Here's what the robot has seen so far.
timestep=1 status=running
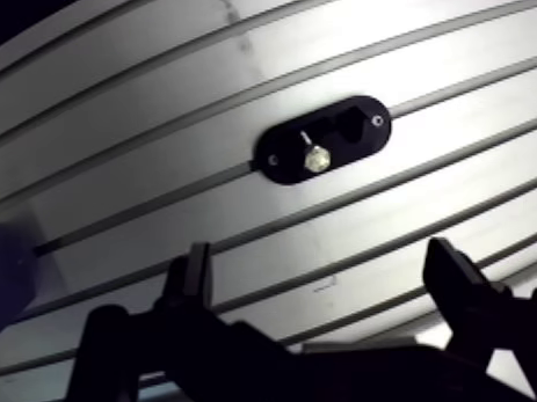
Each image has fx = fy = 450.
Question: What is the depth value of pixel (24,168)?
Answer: Looking through the camera, pixel (24,168) is about 326 millimeters away.

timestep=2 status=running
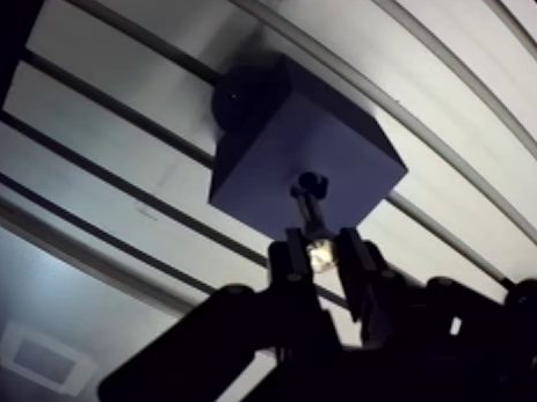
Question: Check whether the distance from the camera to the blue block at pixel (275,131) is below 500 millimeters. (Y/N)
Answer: Y

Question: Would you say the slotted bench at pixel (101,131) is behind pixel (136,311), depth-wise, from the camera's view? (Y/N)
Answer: N

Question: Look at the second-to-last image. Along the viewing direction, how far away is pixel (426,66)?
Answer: In camera coordinates, pixel (426,66) has a depth of 319 millimeters.

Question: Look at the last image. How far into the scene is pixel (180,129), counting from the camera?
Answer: Seen from the camera, pixel (180,129) lies at a depth of 279 millimeters.

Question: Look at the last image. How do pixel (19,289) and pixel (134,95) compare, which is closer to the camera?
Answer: From the camera's viewpoint, the closer of pixel (19,289) and pixel (134,95) is pixel (134,95).

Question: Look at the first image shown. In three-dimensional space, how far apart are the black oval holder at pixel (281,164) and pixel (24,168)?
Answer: The segment joining the black oval holder at pixel (281,164) and pixel (24,168) has a length of 209 millimeters.

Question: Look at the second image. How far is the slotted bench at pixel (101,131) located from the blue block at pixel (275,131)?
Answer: Going straight from the slotted bench at pixel (101,131) to the blue block at pixel (275,131) covers 134 millimeters.

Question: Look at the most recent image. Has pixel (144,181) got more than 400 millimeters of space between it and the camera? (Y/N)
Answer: N

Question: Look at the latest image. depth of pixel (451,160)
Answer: Looking through the camera, pixel (451,160) is about 306 millimeters away.

